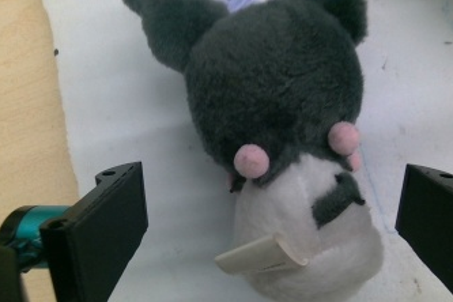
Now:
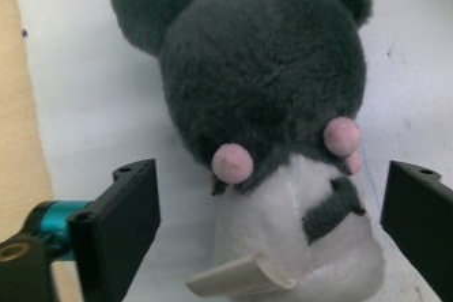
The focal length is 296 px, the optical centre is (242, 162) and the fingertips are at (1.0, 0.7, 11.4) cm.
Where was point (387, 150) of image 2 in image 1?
[384, 153]
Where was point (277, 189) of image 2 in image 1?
[289, 182]
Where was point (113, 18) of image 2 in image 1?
[144, 39]
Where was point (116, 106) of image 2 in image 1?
[139, 116]
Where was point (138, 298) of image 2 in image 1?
[154, 295]
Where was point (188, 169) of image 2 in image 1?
[205, 171]
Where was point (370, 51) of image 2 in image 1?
[367, 65]
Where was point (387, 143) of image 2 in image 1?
[384, 147]
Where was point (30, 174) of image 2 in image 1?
[55, 180]
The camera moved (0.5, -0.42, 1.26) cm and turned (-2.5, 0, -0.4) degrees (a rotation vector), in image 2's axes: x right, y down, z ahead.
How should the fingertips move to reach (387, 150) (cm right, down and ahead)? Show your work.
Same point in image 1: (384, 153)
Lens distortion: small
Without the rotation = (384, 153) rotated by (2.5, 0, 0.4) degrees = (384, 141)
Parallax in y = 141 - 150 = -9 px, too small to triangulate
Depth by eye: about 11.9 cm
Right of the camera = (x - centre x) * depth / focal length = (387 - 242) * 11.9 / 296 = 5.8 cm
Down from the camera = (y - centre y) * depth / focal length = (150 - 162) * 11.9 / 296 = -0.5 cm
From the fingertips = (right, down, depth) - fingertips = (5.8, -0.5, 11.9) - (1.0, 0.7, 11.4) = (4.8, -1.2, 0.5) cm
If I closed now, would that point be between the fingertips? maybe
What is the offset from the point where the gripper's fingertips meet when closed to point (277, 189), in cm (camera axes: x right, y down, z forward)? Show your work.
Same point in image 1: (289, 182)
Lens distortion: small
Without the rotation = (289, 182) rotated by (2.5, 0, 0.4) degrees = (289, 169)
Parallax in y = 169 - 189 = -20 px
Pixels from centre = 169 - 162 = 7 px
Depth = (focal length * move down - pixels from centre * move ahead) / parallax = (296 * (-0.42) - 7 * 1.26) / (-20) = (-124.32 - 8.82) / (-20) = -133.14 / (-20) = 6.7 cm
Right of the camera = (x - centre x) * depth / focal length = (277 - 242) * 6.7 / 296 = 0.8 cm
Down from the camera = (y - centre y) * depth / focal length = (189 - 162) * 6.7 / 296 = 0.6 cm
From the fingertips = (right, down, depth) - fingertips = (0.8, 0.6, 6.7) - (1.0, 0.7, 11.4) = (-0.2, -0.1, -4.7) cm
If I closed now, would that point be between the fingertips? maybe
